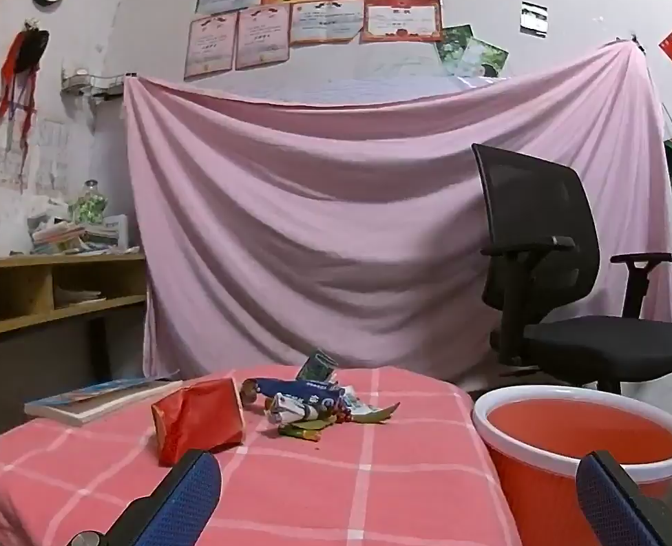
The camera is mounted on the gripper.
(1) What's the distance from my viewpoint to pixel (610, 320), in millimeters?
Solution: roughly 955 mm
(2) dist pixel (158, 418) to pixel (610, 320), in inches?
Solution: roughly 43.0 in
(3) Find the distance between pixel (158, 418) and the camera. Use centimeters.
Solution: roughly 31.0 cm
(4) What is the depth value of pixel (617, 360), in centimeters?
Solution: roughly 61.6 cm
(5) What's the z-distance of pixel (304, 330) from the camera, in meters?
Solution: roughly 1.253 m
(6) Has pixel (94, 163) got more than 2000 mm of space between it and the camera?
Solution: nope
